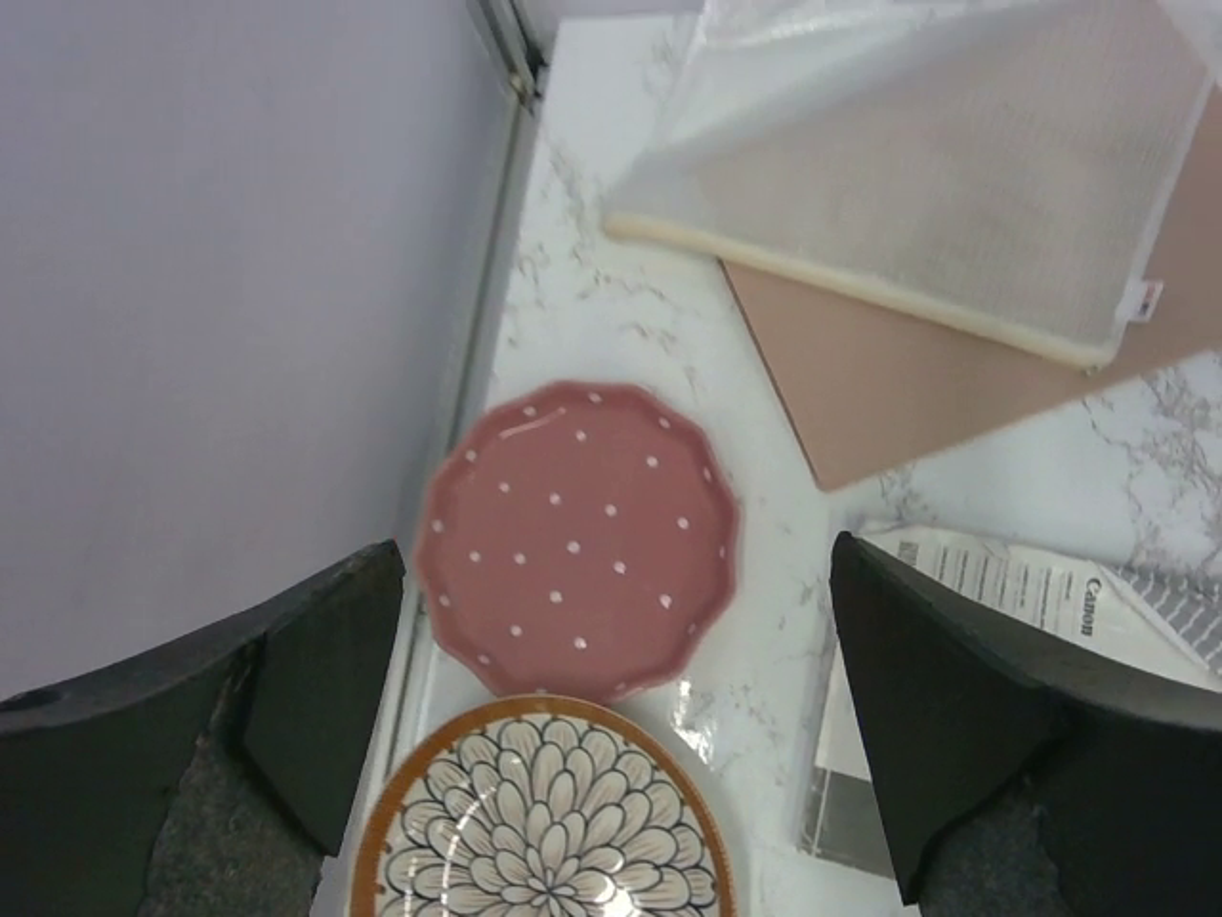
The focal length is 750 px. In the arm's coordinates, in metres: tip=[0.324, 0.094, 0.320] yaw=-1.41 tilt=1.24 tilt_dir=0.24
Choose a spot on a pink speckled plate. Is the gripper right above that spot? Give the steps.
Pink speckled plate: pixel (575, 549)
Going straight down, the gripper lands at: (733, 670)
Gap right in the image ≈ -0.090 m
Gap up in the image ≈ 0.071 m
Image right, in the arm's axes = (cos(yaw), sin(yaw)) = (cos(-1.41), sin(-1.41)) = (0.160, -0.987)
Image up, in the arm's axes = (-sin(yaw), cos(yaw)) = (0.987, 0.160)
Move = gap right * image right + gap up * image up = -0.090 * (0.160, -0.987) + 0.071 * (0.987, 0.160) = (0.056, 0.100) m
Goal = tip + move = (0.324, 0.094) + (0.056, 0.100) = (0.380, 0.194) m
Distance to move = sqrt(0.056^2 + 0.100^2) = 0.115 m
Lined up (within 0.02 m)? 0.115 >= 0.02, so no
